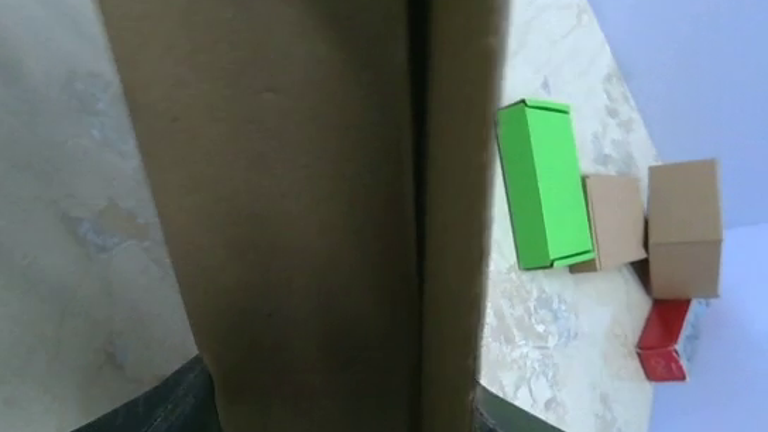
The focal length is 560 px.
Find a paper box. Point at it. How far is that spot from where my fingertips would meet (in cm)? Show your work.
Where the fingertips would meet: at (322, 359), depth ≈ 14.9 cm
Paper box: at (616, 209), depth ≈ 51.0 cm
Ahead = object depth − fingertip depth = 51.0 − 14.9 = 36.1 cm
Right of the fingertips ≈ 26.8 cm
Down from the fingertips ≈ -9.4 cm
Total distance = √(ahead² + right² + down²) = √(36.1² + 26.8² + (-9.4)²) = 45.9 cm
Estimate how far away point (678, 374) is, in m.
0.57
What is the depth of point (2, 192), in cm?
19.4
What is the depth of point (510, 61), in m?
0.46
